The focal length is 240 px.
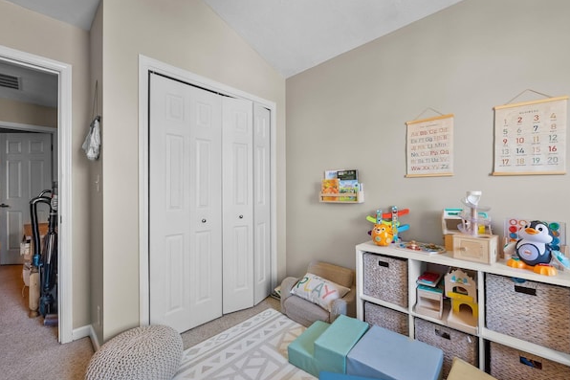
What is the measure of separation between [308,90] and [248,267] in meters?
1.92

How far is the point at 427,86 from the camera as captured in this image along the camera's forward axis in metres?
1.77

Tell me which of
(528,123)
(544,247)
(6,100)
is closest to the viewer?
(544,247)

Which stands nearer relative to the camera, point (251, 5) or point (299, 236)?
point (251, 5)

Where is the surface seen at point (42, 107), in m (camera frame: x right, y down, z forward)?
(-3.16, -1.07, 3.25)

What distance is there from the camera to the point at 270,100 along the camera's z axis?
8.64 feet

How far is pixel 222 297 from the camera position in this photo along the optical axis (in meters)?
2.23

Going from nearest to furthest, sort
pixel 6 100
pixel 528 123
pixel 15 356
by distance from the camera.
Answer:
pixel 528 123
pixel 15 356
pixel 6 100

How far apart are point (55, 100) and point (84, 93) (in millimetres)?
1656

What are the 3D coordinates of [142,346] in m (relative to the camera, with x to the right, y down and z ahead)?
(-0.82, 0.89, 1.39)

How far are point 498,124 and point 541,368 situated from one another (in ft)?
4.31

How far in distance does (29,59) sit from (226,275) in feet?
7.23

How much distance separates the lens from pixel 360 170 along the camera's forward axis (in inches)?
84.5

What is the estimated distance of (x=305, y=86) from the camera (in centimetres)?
259

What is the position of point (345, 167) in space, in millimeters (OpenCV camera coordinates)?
(564, -201, 2243)

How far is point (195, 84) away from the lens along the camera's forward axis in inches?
82.4

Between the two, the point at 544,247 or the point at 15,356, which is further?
the point at 15,356

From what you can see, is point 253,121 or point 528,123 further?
point 253,121

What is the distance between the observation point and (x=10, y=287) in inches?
116

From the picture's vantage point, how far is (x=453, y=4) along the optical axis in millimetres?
1659

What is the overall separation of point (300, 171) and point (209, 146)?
973mm

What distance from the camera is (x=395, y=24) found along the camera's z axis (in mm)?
1893

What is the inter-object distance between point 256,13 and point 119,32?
1063 mm
